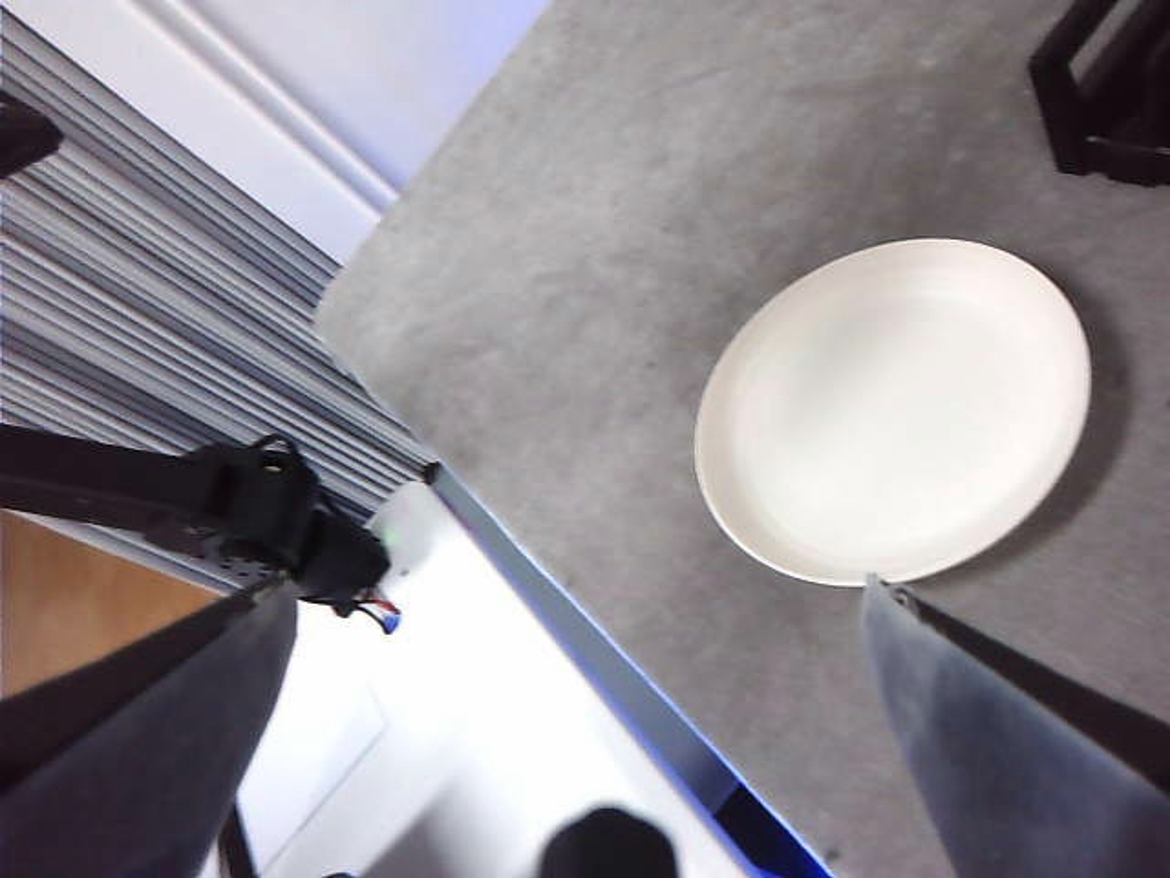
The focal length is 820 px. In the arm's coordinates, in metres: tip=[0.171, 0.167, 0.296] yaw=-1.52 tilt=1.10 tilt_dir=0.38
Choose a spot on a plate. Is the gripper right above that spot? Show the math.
Plate: pixel (891, 416)
Where the gripper would land: (976, 865)
Error right in the picture ~ 0.014 m (as if seen from straight overhead; perspective puts the point's pixel left of the landing spot)
Error up in the picture ~ 0.212 m
Picture right, in the arm's axes = (cos(yaw), sin(yaw)) = (cos(-1.52), sin(-1.52)) = (0.051, -0.999)
Picture up, in the arm's axes = (-sin(yaw), cos(yaw)) = (0.999, 0.051)
Move = error right * picture right + error up * picture up = 0.014 * (0.051, -0.999) + 0.212 * (0.999, 0.051) = (0.213, -0.003) m
New position = tip + move = (0.171, 0.167) + (0.213, -0.003) = (0.384, 0.164) m
Distance to move = sqrt(0.213**2 + (-0.003)**2) = 0.213 m
Lined up (within 0.02 m)? 0.213 >= 0.02, so no
